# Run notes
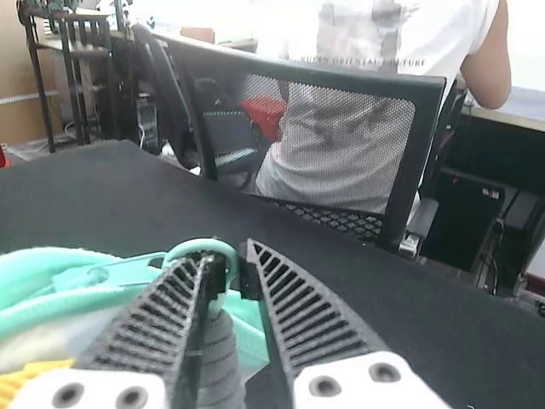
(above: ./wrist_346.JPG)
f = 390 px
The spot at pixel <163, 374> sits 7.8 centimeters from the camera.
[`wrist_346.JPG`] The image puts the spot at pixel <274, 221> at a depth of 53.2 centimeters.
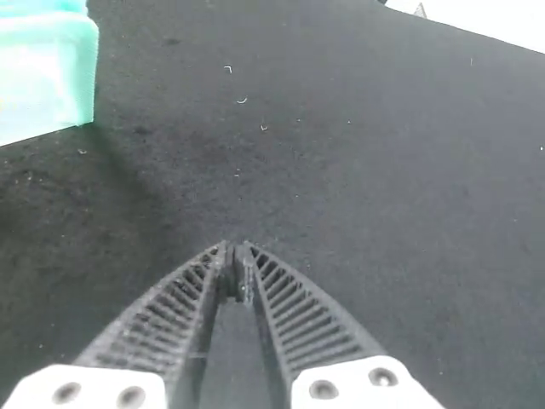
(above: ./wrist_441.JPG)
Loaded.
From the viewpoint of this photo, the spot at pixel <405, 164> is 26.6 centimeters away.
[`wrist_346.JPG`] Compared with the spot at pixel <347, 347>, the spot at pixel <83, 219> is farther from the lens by 41.8 centimeters.
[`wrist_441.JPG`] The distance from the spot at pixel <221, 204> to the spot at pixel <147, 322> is 13.2 centimeters.
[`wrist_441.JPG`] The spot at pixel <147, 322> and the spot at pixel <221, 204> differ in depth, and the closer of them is the spot at pixel <147, 322>.
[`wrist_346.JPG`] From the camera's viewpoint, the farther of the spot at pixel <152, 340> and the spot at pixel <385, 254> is the spot at pixel <385, 254>.
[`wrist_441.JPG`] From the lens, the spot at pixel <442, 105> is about 30.8 centimeters away.
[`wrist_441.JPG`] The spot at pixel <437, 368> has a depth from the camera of 19.4 centimeters.
